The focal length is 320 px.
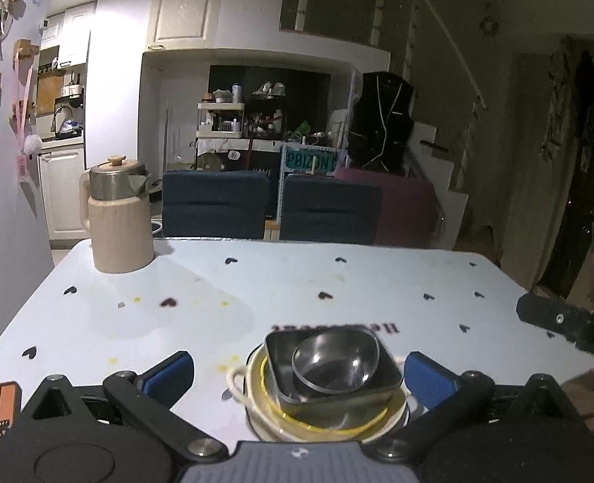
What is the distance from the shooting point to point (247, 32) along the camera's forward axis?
173.7 cm

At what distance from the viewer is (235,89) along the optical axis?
6.650 ft

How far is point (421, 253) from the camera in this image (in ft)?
2.78

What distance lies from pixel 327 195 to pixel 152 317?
783 mm

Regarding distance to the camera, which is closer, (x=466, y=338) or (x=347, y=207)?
(x=466, y=338)

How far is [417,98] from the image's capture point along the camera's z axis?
2.03m

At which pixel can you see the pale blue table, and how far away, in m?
(342, 284), 0.638 m

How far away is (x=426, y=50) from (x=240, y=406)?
2453 mm

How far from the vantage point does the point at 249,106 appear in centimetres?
212.0

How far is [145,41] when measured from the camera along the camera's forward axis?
164.6 centimetres

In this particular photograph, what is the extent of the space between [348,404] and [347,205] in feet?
3.07

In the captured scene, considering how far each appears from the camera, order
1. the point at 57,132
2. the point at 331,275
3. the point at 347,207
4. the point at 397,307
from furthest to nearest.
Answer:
the point at 57,132 > the point at 347,207 > the point at 331,275 > the point at 397,307

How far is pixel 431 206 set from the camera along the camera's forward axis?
7.445 ft

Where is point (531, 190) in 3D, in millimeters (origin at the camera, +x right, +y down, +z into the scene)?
(2085, -528, 2294)

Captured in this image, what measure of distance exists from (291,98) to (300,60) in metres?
0.35

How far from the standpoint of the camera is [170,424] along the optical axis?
6.3 cm

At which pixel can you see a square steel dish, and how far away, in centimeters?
[390,372], 31.5 centimeters

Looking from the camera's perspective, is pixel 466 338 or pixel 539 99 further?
pixel 539 99

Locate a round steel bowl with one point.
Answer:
[332, 367]

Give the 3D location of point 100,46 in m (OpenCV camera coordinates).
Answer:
(-1.323, -1.392, 1.585)
